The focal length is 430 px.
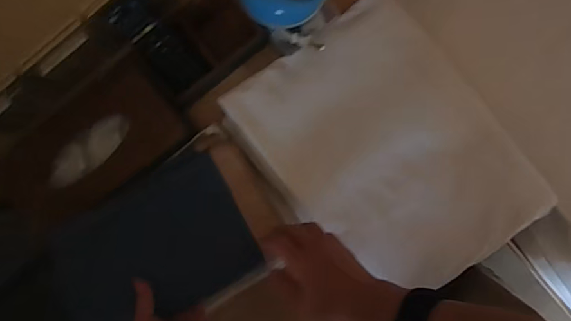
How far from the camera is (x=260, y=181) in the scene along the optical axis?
0.560 m

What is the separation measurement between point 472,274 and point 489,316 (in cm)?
53.8

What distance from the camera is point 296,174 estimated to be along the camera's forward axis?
0.533 m

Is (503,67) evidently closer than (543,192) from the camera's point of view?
No

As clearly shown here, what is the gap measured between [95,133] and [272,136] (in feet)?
0.787

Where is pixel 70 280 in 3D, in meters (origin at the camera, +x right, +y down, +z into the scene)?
(-0.285, 0.160, 0.579)

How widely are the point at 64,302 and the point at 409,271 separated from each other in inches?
17.87

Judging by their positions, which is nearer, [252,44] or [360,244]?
[360,244]

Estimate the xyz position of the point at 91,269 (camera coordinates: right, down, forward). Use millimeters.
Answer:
(-267, 151, 600)

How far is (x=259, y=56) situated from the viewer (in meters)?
0.597

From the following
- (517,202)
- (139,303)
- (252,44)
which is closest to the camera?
(139,303)

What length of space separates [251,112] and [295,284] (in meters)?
0.226

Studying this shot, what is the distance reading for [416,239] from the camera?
52.8 centimetres

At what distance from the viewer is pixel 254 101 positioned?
538 millimetres

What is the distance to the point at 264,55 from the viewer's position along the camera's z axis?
23.53 inches

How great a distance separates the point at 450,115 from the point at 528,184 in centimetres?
13.0

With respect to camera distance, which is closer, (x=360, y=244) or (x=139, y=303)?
(x=139, y=303)

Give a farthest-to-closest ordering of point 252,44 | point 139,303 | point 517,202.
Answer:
point 252,44 → point 517,202 → point 139,303

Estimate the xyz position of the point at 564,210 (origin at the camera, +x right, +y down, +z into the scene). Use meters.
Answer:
(0.409, 0.073, 0.613)

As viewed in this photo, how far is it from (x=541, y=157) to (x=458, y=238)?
21.5 centimetres

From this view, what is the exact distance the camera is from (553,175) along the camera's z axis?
0.615 metres

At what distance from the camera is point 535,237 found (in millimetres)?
719

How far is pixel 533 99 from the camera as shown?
2.013 feet
